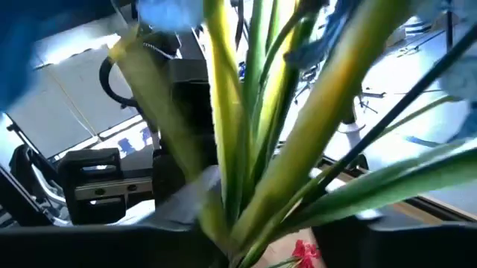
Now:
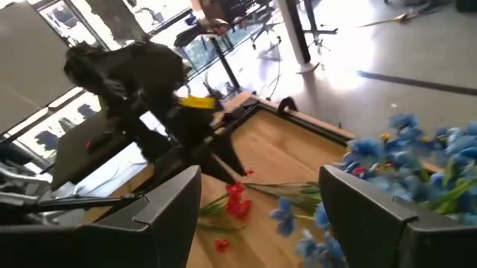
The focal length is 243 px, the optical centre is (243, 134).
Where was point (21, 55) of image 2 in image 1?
[89, 88]
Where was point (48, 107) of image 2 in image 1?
[98, 136]
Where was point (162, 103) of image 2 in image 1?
moved
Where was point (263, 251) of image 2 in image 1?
out of view
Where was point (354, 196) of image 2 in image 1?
on the gripper
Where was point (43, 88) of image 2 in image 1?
[99, 118]
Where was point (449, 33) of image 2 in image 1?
out of view
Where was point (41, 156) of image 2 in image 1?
hidden
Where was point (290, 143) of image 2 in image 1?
hidden
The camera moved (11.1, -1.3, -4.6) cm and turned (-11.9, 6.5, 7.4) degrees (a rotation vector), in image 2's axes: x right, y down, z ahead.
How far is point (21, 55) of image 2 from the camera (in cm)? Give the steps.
Match in image 1: (89, 88)
Lens distortion: small
Corrected for the turn = (89, 88) rotated by (11.9, -6.5, -7.4) degrees = (27, 52)
Parallax in x = 27 - 21 = 6 px, too small to triangulate
Depth: about 240.2 cm
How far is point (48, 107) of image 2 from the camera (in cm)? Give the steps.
Match in image 1: (98, 136)
Lens distortion: small
Corrected for the turn = (98, 136) rotated by (11.9, -6.5, -7.4) degrees = (54, 106)
Parallax in x = 54 - 48 = 6 px, too small to triangulate
Depth: about 267.9 cm
